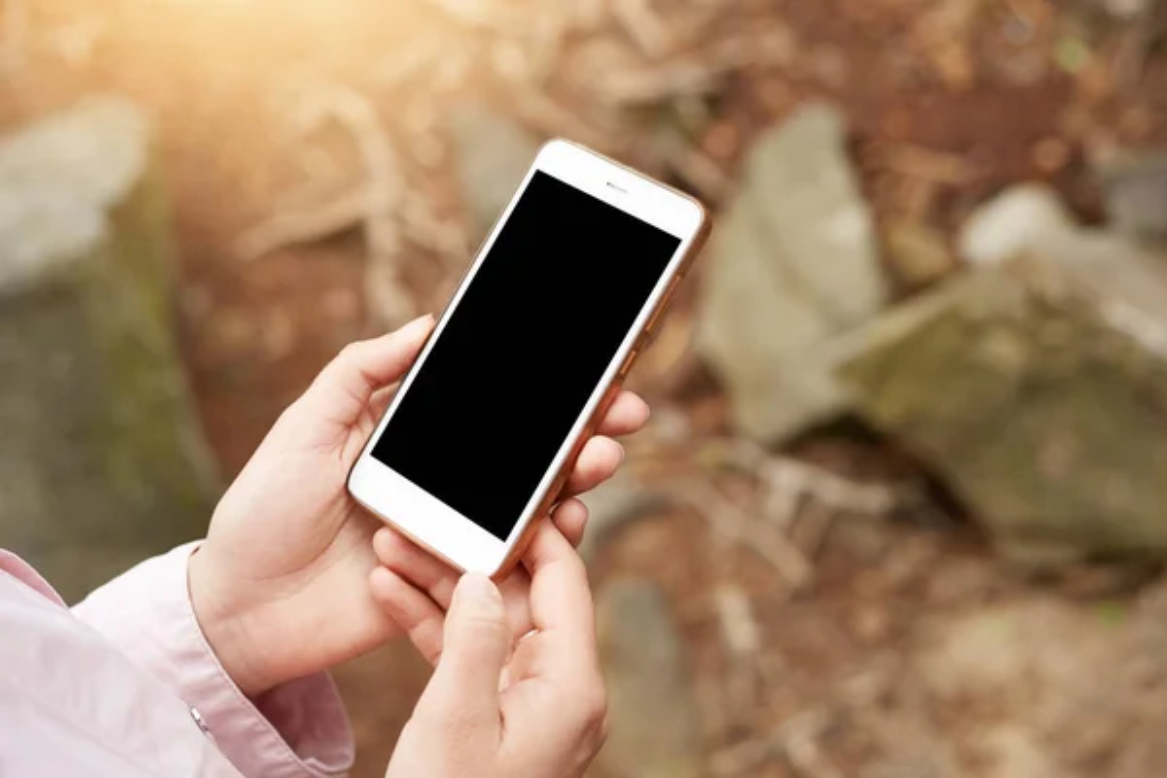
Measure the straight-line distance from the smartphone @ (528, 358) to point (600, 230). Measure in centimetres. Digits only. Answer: 4.9
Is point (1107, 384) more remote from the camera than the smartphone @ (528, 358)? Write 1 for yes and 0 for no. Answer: 1
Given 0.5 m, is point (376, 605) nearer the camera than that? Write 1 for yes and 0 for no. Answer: 0
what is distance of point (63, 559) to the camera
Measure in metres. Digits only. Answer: 0.828
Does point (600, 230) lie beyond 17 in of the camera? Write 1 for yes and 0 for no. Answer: 1
